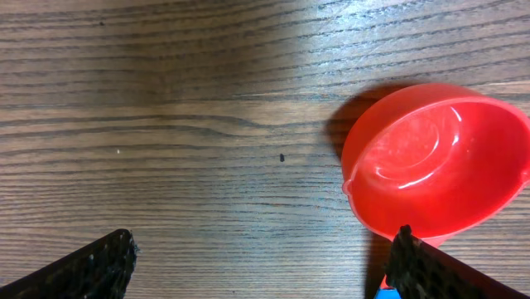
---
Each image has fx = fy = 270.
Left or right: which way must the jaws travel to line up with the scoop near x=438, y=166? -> Right
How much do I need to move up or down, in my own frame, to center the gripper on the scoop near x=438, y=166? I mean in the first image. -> Up: 1.1 centimetres
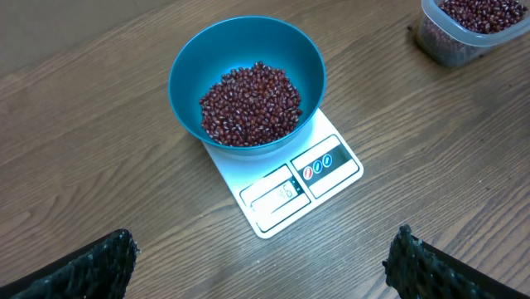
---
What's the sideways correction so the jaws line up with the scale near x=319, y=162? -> Right: 6.6 centimetres
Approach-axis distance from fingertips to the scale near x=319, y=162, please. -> 22.0 centimetres
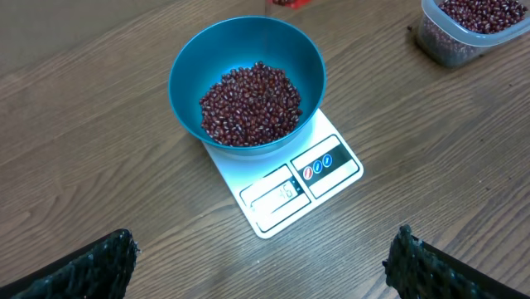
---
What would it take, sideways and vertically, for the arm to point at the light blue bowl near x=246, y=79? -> Left: 2.5 centimetres / up: 0.2 centimetres
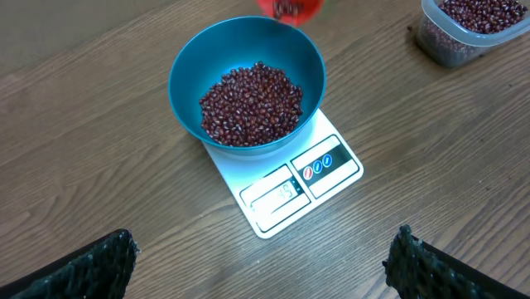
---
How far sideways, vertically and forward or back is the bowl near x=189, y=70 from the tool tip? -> Left: 9.0 centimetres / up: 1.8 centimetres / forward: 25.2 centimetres
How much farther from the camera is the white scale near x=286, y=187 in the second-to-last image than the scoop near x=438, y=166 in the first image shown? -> 19.9 centimetres
